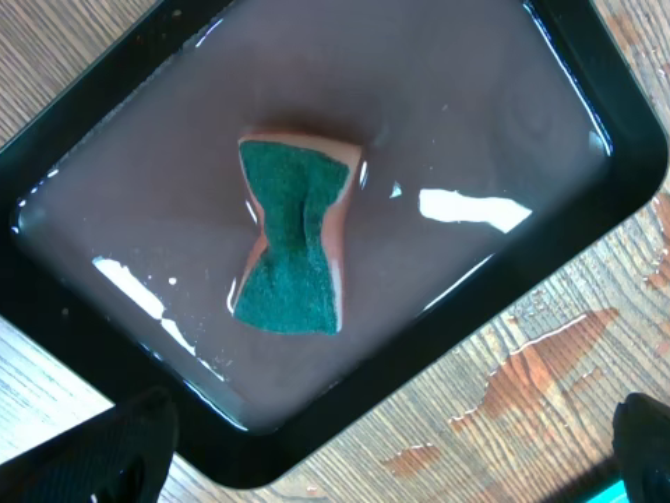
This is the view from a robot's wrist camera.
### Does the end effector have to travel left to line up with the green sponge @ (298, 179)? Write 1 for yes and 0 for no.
1

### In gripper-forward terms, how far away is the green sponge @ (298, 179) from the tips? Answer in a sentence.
Along the gripper's pointing direction, the green sponge @ (298, 179) lies ahead of the fingertips by 12.5 centimetres.

